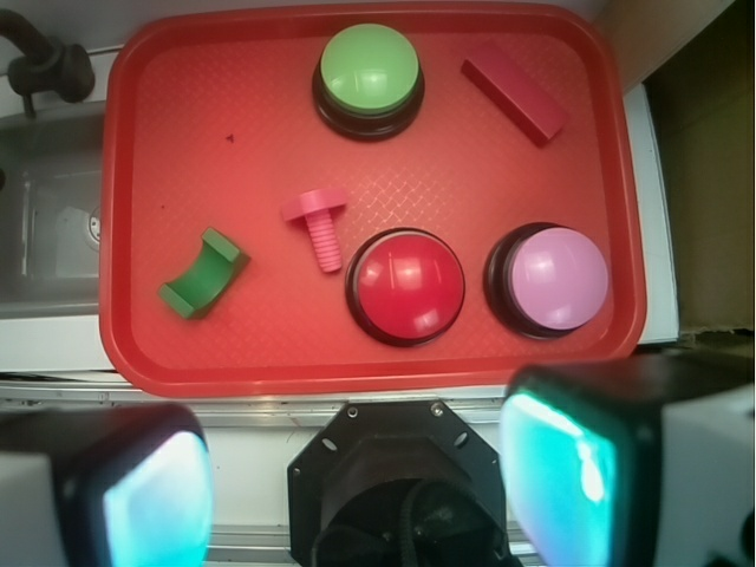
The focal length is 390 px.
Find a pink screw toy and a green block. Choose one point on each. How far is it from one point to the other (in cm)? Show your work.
Pink screw toy: pixel (319, 223), depth ≈ 28.0 cm
Green block: pixel (203, 274), depth ≈ 28.1 cm
Difference in the image plane ≈ 9.2 cm
Depth difference = 28.1 - 28.0 = 0.1 cm
Total distance = √(difference in the image plane² + depth difference²) = √(9.2² + 0.1²) = 9.2 cm
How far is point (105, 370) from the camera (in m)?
0.296
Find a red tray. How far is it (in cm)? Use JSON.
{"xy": [142, 356], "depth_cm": 28.9}
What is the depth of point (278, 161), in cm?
31.0
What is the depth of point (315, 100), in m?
0.309
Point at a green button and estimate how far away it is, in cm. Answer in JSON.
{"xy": [367, 72], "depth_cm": 28.6}
